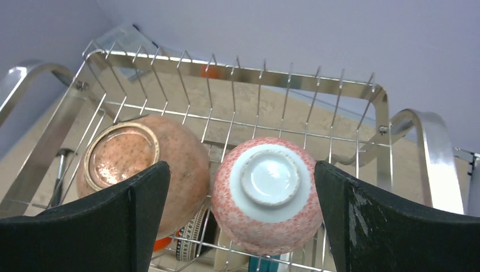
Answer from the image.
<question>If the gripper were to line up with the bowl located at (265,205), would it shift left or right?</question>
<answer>right</answer>
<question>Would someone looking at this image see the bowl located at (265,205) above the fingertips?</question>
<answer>no</answer>
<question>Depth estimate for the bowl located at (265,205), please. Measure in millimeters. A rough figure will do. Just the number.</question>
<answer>193</answer>
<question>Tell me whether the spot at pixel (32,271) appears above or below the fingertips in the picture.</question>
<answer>below</answer>
